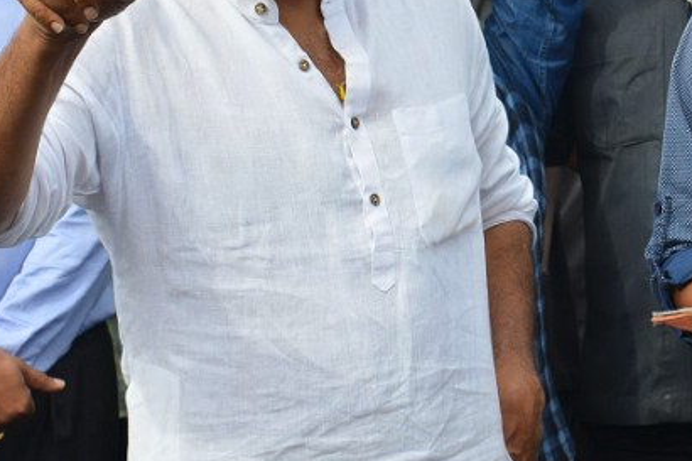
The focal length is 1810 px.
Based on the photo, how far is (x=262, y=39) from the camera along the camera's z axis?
2.84 m

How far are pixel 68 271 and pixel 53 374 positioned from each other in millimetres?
233

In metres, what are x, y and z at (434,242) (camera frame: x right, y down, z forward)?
(0.14, 0.02, 2.85)

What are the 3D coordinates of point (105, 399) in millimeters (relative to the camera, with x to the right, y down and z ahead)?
(-497, 349, 3818)

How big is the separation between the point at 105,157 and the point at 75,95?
111 mm

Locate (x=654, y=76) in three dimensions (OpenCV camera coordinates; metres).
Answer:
(0.67, -0.34, 3.92)

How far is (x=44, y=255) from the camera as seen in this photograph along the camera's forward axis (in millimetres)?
3590

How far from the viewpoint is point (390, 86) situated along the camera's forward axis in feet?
9.54

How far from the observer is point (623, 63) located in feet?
13.0

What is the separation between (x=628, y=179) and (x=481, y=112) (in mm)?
843

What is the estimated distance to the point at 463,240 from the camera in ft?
9.67

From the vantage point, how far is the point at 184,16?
283 cm

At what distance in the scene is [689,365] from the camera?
3.84 meters

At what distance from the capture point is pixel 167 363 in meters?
2.76

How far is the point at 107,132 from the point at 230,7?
0.31m

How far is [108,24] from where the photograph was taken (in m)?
2.74

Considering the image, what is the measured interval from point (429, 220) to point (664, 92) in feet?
4.07

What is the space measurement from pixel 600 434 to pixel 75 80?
178cm
